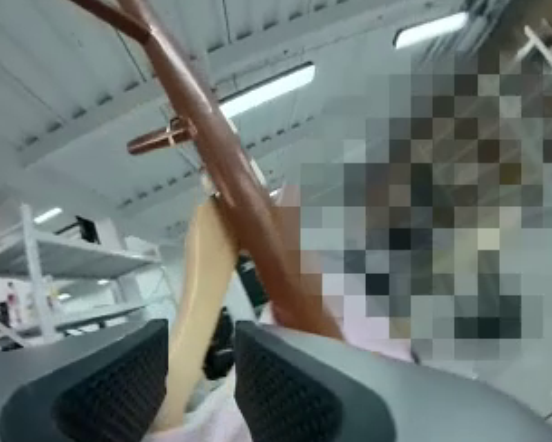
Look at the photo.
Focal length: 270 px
Prompt: Which of these is closer to the viewer: point <96, 151> or point <29, 60>?
Response: Point <29, 60>.

Prompt: Need depth of the rack at <189, 105> from the camera.
Response: 0.18 metres.

